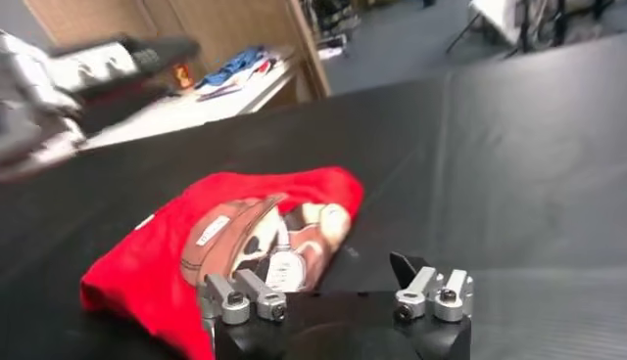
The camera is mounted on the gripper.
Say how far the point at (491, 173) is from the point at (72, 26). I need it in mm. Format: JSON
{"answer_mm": 2044}

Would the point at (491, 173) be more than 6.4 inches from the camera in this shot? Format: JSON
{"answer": true}

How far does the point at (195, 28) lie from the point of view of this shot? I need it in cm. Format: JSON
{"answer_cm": 146.1}

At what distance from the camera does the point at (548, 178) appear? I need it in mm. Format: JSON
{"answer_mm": 326}

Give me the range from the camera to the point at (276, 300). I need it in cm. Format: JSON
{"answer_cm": 14.8}

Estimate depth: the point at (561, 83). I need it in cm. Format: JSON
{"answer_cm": 48.0}

